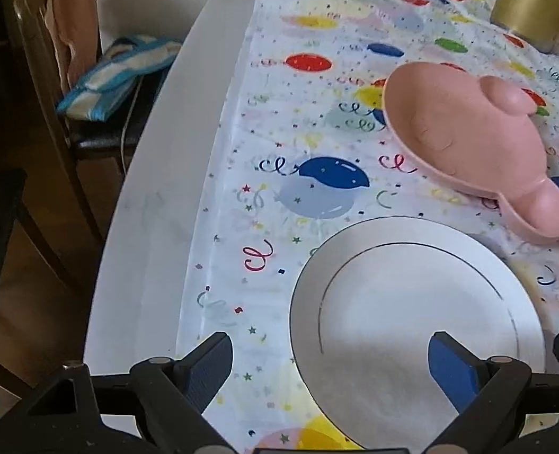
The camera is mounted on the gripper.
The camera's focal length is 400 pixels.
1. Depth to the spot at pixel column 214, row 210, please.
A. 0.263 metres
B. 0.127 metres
A.
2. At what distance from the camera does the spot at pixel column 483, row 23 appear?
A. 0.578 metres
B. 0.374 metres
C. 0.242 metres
A.
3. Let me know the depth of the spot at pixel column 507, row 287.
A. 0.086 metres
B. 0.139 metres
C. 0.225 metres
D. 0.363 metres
C.
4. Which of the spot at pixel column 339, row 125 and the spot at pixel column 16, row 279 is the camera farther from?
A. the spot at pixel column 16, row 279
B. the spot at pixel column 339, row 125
A.
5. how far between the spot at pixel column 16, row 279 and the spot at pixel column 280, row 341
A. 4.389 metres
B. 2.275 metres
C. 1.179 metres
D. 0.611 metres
C.
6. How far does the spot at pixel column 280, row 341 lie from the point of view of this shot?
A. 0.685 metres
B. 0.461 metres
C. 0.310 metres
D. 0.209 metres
D.
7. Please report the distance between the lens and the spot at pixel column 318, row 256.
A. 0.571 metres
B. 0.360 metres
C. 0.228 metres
C.
